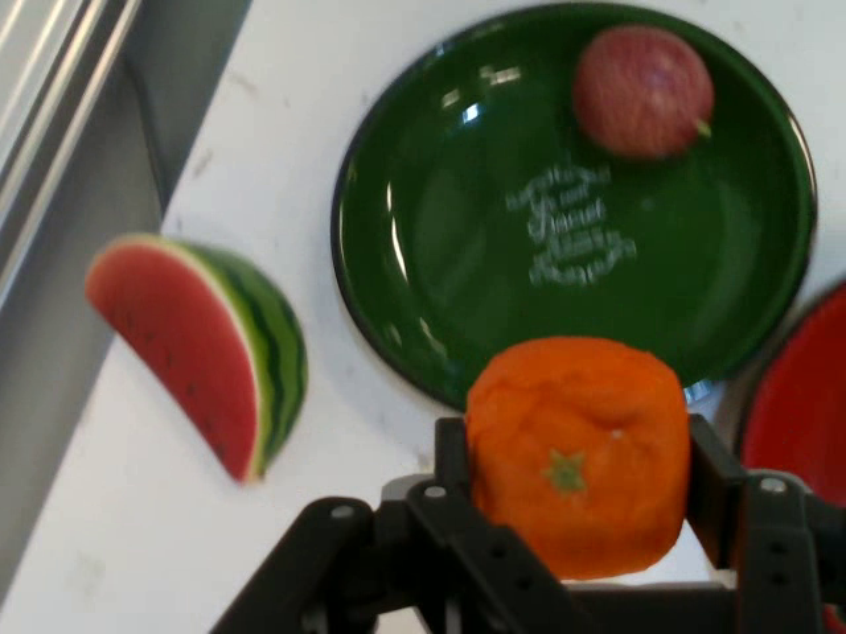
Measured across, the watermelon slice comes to 7 centimetres.
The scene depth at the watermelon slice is 38 centimetres.
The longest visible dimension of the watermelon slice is 12 centimetres.
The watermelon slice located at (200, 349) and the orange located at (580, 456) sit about 26 centimetres from each other.
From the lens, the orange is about 16 centimetres away.
